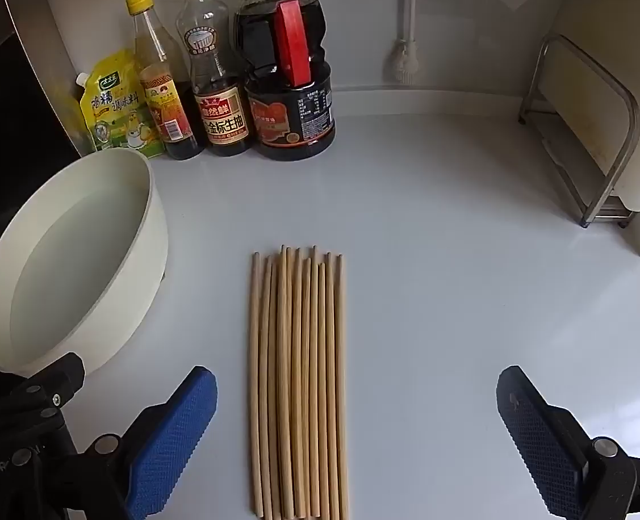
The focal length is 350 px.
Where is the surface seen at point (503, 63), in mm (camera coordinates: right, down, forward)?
(248, -284, 385)

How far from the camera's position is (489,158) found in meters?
0.40

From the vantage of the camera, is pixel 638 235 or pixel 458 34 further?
pixel 458 34

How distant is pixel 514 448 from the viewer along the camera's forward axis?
213 millimetres

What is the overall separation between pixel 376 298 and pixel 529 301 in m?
0.15

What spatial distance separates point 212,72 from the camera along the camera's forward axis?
1.162ft

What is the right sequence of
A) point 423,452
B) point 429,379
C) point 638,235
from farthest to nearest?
point 638,235, point 429,379, point 423,452

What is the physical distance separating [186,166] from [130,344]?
0.843ft

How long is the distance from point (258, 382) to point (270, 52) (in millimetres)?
320

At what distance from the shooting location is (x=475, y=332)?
27.4 cm

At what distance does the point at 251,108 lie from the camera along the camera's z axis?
0.39 m

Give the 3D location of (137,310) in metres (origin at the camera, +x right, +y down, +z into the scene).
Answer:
(-0.172, 0.044, 0.292)

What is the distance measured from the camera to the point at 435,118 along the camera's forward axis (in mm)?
456

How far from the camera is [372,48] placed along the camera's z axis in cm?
39.8

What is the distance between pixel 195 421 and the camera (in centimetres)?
9.3

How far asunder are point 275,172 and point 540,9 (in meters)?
0.42

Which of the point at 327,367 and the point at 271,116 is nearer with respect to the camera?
the point at 327,367

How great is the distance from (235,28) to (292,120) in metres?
0.13

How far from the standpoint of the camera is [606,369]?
23.1cm

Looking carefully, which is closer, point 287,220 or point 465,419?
point 465,419

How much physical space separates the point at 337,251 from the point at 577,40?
0.39 m

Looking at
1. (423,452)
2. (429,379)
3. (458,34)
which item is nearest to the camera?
(423,452)

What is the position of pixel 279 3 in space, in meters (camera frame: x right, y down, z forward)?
(-0.046, -0.247, 0.269)
